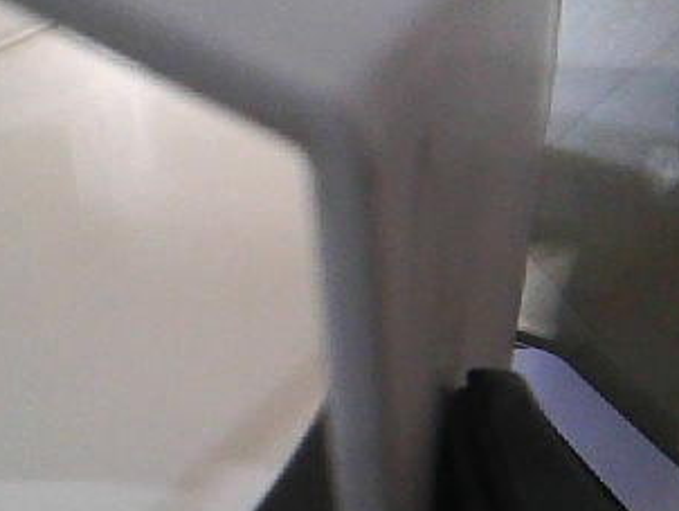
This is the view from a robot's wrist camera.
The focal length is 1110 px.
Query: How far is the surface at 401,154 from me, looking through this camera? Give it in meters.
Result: 0.086 meters
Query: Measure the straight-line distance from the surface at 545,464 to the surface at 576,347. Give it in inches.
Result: 31.0 inches
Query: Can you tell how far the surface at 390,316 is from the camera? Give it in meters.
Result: 0.081 meters
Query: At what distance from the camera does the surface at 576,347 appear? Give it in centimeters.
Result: 84.8 centimeters
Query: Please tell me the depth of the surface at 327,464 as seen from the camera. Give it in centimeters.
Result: 10.3 centimeters
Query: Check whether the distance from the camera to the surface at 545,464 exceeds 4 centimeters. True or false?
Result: true
